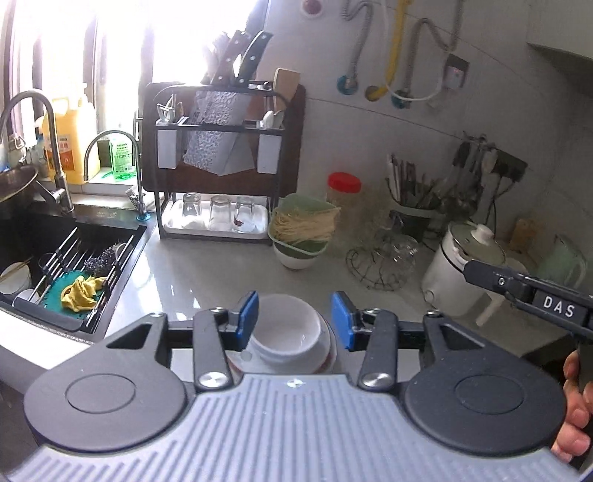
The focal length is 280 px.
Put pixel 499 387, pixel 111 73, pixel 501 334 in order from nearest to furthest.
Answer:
pixel 499 387 < pixel 501 334 < pixel 111 73

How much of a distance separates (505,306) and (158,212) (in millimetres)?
988

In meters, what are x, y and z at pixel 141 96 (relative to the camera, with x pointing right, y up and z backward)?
(-0.466, 0.410, -0.671)

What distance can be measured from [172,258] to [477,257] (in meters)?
0.688

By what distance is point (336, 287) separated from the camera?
0.633 m

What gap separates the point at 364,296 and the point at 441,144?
0.518 m

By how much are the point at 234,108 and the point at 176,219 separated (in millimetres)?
343

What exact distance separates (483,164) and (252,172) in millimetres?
640

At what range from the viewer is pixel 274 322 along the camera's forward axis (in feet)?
1.576

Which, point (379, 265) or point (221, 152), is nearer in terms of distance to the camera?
point (221, 152)

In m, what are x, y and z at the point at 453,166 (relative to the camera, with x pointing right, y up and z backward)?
(0.479, 0.202, -0.740)

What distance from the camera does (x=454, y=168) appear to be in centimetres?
74.8

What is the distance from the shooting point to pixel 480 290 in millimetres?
538

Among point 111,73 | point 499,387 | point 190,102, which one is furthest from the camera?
point 111,73

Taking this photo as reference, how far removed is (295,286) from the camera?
2.012 ft

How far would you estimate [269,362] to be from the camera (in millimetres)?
407

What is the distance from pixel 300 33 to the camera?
0.550 meters

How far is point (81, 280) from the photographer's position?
0.539 meters

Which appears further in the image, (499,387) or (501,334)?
(501,334)

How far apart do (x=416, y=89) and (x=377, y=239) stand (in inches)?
16.94

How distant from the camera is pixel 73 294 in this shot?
50.3 centimetres

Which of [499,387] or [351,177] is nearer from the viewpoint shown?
[499,387]

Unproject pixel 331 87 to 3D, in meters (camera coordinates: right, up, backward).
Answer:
(0.088, 0.371, -0.643)
